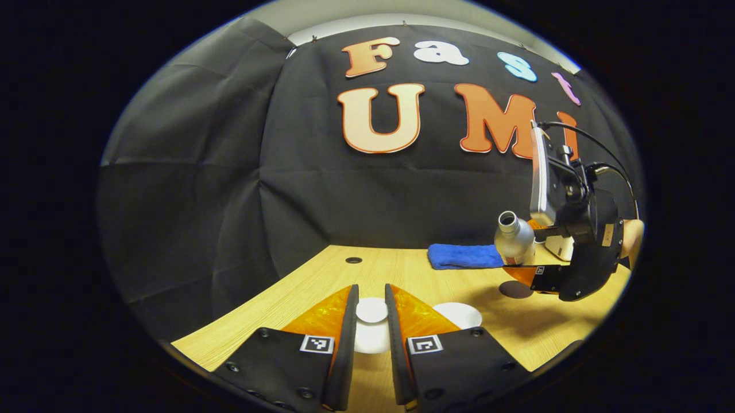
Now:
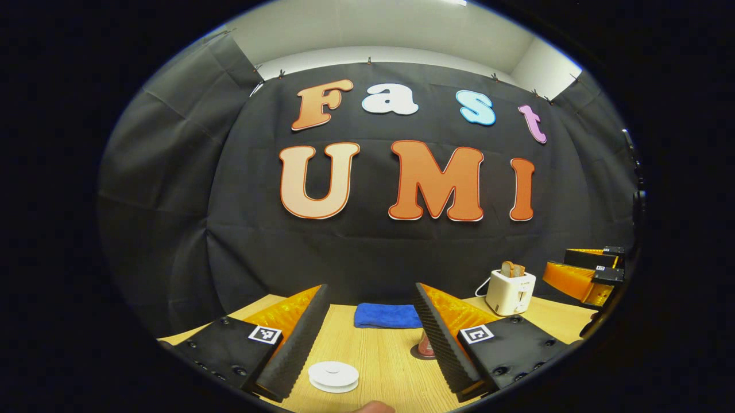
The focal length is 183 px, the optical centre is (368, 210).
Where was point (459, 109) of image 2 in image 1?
[504, 65]
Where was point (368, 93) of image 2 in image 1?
[417, 47]
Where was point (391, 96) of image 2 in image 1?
[440, 50]
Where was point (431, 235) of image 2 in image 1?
[500, 169]
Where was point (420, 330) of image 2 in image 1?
[500, 270]
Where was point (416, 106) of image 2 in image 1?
[466, 59]
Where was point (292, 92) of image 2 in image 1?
[334, 50]
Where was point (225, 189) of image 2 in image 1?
[278, 136]
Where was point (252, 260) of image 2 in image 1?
[313, 206]
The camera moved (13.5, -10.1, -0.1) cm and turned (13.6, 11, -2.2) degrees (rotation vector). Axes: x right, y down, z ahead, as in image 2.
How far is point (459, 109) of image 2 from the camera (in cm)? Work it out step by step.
In image 1: (504, 65)
Lens distortion: too large to triangulate
Depth ~ 60.6 cm
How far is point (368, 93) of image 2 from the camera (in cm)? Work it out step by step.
In image 1: (417, 47)
Lens distortion: too large to triangulate
Depth ~ 65.5 cm
